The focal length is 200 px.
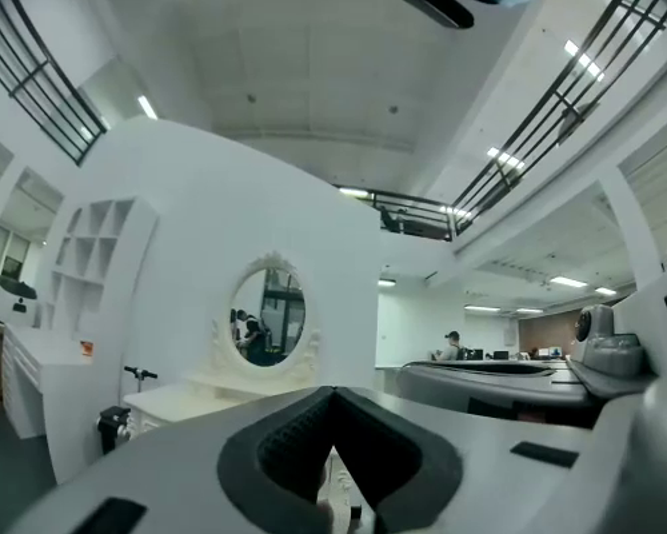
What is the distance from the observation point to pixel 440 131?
11.689 ft

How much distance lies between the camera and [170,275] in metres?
1.08

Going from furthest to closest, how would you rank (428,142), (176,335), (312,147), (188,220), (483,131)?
(312,147) > (428,142) > (483,131) > (188,220) > (176,335)

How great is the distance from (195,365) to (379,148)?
5340 millimetres

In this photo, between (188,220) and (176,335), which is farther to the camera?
(188,220)

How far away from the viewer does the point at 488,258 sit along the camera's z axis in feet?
8.38

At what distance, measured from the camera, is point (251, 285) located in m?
1.12

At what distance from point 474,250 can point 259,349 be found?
3001 mm

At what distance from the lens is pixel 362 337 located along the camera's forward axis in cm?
106.5

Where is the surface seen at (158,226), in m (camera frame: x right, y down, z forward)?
(-1.285, -0.331, 1.196)

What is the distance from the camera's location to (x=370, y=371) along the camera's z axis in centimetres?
100.2

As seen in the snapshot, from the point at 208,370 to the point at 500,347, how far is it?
244.10 inches

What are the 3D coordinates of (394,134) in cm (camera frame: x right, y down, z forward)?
(135.8, -302.2, 407.5)

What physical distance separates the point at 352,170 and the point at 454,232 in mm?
3329

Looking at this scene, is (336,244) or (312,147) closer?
(336,244)

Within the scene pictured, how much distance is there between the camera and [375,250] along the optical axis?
1268 mm

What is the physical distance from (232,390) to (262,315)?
1.409ft

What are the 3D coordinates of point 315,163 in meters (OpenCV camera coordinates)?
(-0.476, -2.808, 5.171)

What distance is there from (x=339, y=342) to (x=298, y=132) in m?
5.04

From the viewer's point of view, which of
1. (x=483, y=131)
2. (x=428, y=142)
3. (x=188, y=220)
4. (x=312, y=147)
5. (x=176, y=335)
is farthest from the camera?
(x=312, y=147)

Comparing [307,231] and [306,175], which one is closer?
[307,231]

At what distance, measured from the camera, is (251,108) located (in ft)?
12.34

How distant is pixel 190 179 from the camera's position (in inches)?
53.21
